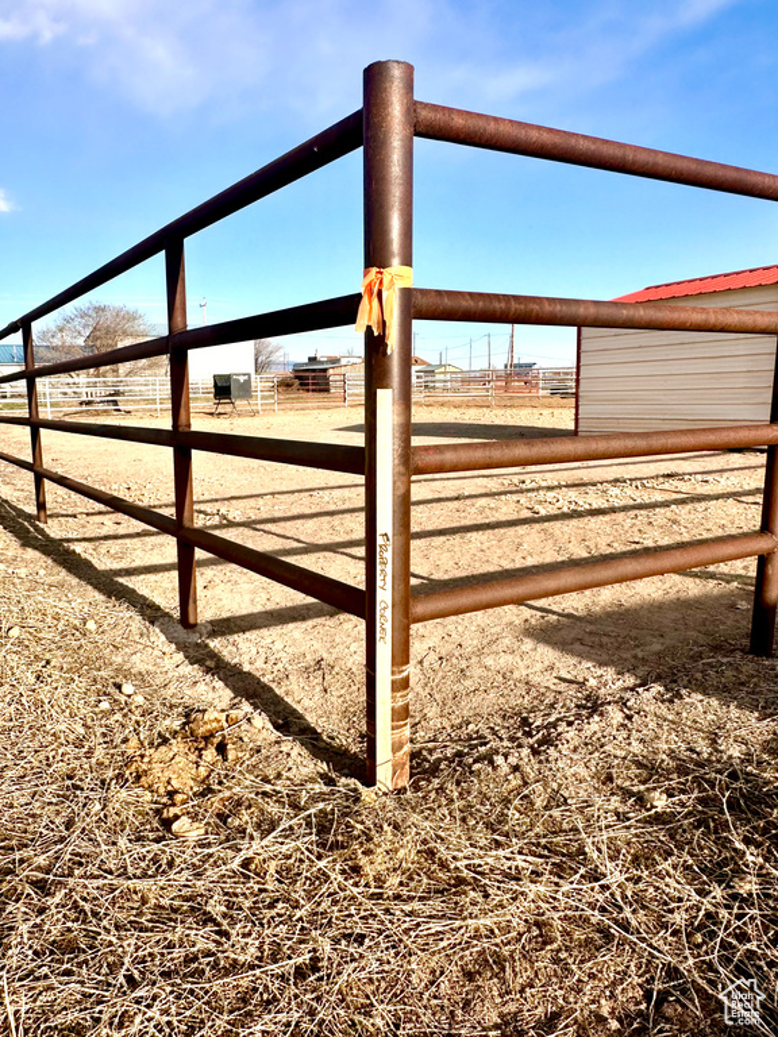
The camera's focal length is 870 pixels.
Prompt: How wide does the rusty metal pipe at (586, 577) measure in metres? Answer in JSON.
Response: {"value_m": 0.06}

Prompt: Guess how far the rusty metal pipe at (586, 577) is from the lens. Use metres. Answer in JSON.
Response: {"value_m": 2.28}

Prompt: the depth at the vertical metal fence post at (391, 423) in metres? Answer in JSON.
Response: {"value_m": 1.87}

